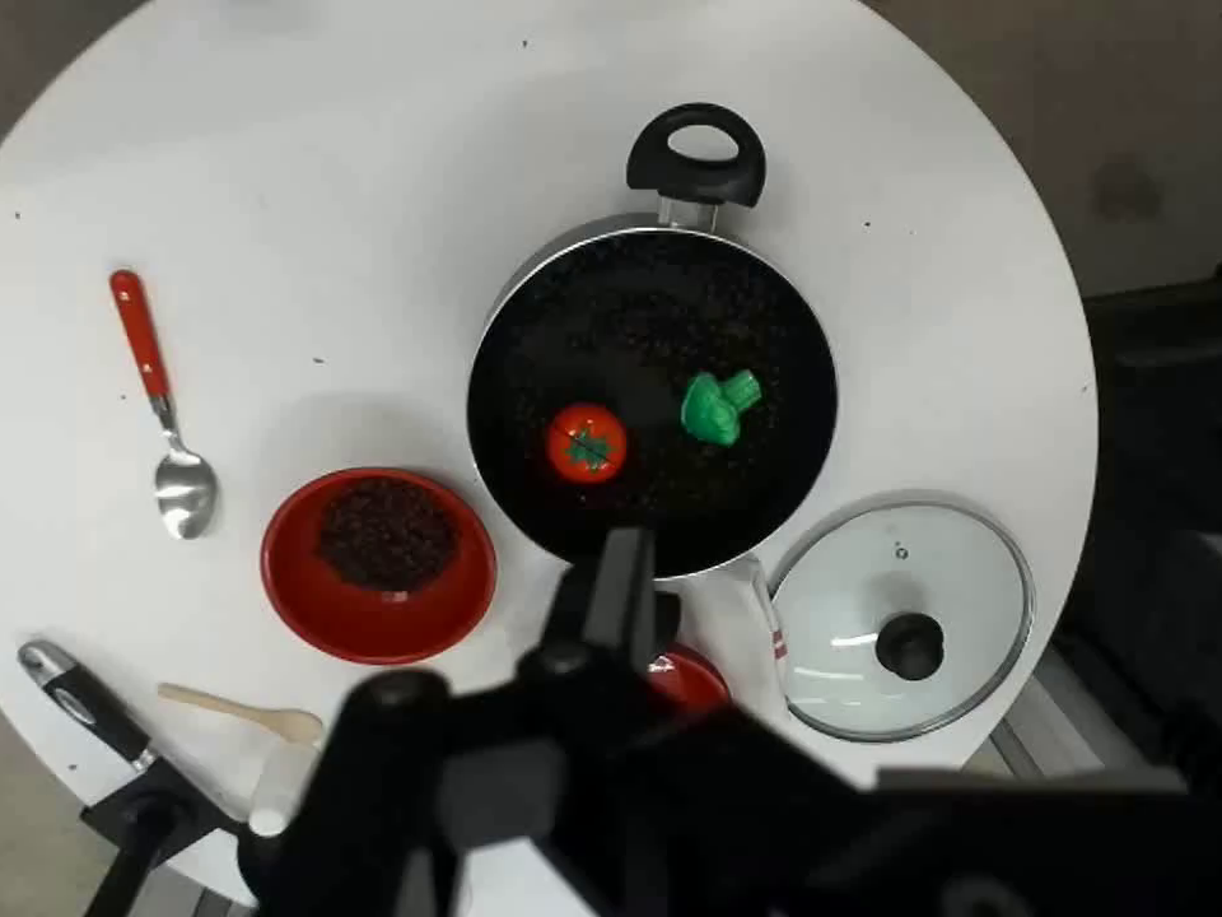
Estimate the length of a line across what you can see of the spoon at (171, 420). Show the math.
Physical size: about 18.2 cm
Edge pixels: (142, 285), (196, 536)
Size in the image = sqrt((196 - 142)^2 + (536 - 285)^2) = 257 px
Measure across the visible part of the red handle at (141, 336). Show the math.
Physical size: about 8.5 cm
Edge pixels: (121, 271), (160, 395)
Size in the image = sqrt((160 - 121)^2 + (395 - 271)^2) = 130 px
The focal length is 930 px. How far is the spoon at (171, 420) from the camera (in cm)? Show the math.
Distance from the camera = focal length * physical size / size in the image = 930 * 18.2 / 257 = 65.9 cm
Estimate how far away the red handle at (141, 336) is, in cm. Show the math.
Distance from the camera = focal length * physical size / size in the image = 930 * 8.5 / 130 = 60.8 cm
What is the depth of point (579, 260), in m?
0.64
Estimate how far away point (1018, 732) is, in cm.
107.7
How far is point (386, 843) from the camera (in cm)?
8.4
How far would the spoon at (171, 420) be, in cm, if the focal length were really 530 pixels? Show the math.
Distance from the camera = focal length * physical size / size in the image = 530 * 18.2 / 257 = 37.5 cm
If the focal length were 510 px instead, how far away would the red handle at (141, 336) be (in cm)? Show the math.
Distance from the camera = focal length * physical size / size in the image = 510 * 8.5 / 130 = 33.3 cm
